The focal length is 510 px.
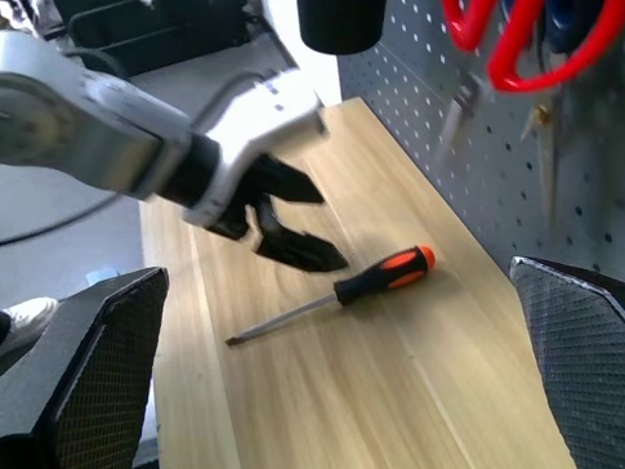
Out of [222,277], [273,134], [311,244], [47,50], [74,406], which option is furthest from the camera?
[222,277]

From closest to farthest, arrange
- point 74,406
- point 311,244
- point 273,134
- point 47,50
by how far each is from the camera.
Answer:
point 74,406 < point 47,50 < point 273,134 < point 311,244

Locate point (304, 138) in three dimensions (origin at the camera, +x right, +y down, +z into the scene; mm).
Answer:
(-5, -64, 342)

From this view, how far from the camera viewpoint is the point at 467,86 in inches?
14.73

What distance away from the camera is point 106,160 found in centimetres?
29.9

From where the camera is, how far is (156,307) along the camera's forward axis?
9.4 centimetres

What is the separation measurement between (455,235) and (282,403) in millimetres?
210

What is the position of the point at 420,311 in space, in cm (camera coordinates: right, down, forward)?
(8.4, 6.0, 39.8)

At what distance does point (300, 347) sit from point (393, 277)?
0.09 meters

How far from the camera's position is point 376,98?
0.59 metres

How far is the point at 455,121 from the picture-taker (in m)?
0.41

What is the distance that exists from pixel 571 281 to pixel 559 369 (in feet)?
0.05

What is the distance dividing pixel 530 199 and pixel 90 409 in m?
0.33

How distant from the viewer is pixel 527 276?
3.88 inches

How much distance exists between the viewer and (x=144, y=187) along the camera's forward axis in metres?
0.33

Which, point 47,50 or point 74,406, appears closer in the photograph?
point 74,406

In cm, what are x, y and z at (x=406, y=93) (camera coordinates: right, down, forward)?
(9.1, -13.7, 49.9)

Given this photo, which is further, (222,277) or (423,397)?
(222,277)

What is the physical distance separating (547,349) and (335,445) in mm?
268

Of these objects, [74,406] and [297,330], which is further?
[297,330]

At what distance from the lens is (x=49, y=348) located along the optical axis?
0.217 feet

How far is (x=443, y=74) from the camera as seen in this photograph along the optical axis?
0.40 m

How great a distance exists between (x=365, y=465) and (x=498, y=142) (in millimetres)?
233
